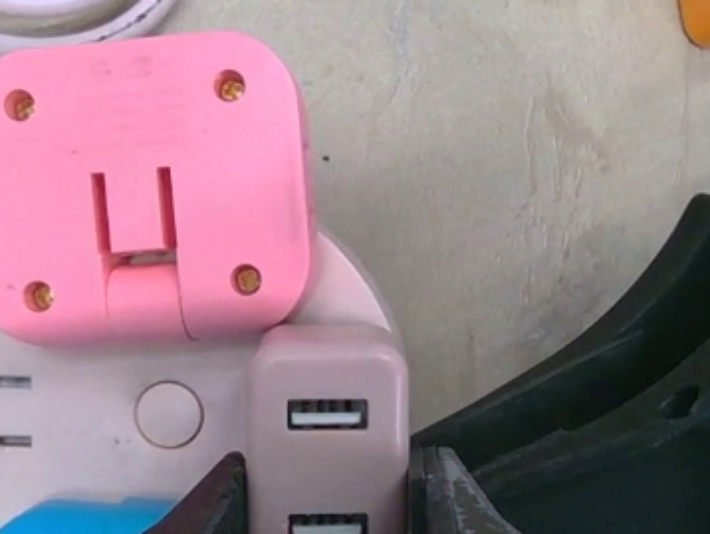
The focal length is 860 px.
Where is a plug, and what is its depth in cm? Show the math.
Location: (133, 135)
Endpoints: (124, 40), (152, 338)
Apparent span = √((152 - 124)² + (338 - 40)²) = 299 px
True span ≈ 5.7 cm
Depth = focal length · true span / apparent span = 860 · 5.7 / 299 = 16.4 cm
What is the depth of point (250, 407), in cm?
13.2
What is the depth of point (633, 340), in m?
0.195
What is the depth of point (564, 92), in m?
0.288
